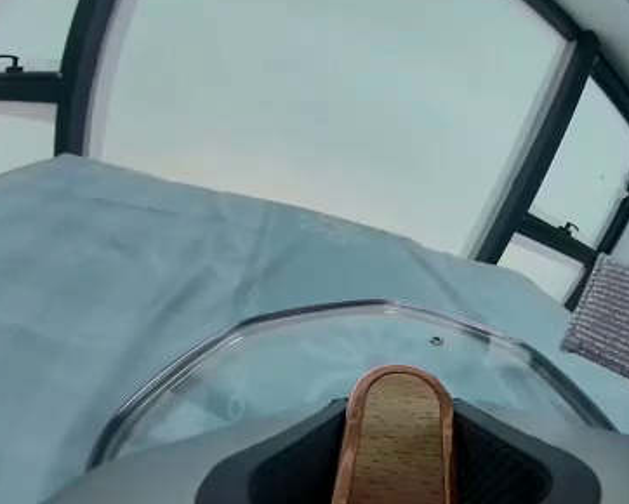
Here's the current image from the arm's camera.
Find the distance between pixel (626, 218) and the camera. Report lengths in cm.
Roughly 79.6 cm.
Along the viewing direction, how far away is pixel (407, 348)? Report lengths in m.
Roughly 0.228 m.
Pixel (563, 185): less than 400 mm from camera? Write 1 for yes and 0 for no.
0
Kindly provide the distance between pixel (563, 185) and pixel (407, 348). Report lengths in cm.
Roughly 125.3 cm.
